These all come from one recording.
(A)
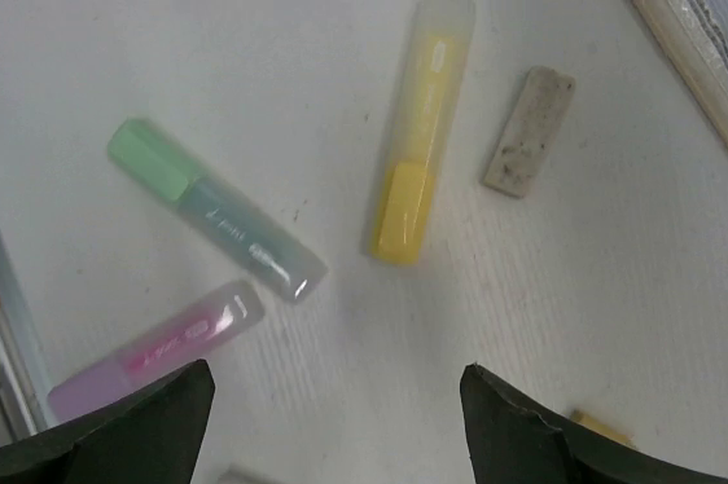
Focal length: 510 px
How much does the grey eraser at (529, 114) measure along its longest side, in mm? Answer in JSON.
{"value_mm": 54}
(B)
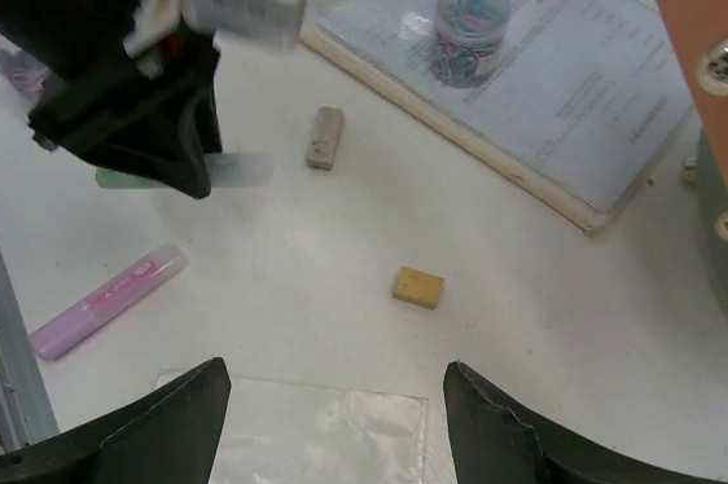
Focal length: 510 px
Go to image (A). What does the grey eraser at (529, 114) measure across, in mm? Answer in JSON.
{"value_mm": 22}
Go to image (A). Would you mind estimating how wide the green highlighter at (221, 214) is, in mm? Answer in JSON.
{"value_mm": 26}
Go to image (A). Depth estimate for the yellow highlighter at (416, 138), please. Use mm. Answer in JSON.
{"value_mm": 220}
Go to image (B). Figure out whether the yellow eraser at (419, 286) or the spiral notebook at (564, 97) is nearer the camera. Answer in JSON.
{"value": "yellow eraser"}
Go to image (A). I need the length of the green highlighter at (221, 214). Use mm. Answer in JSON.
{"value_mm": 115}
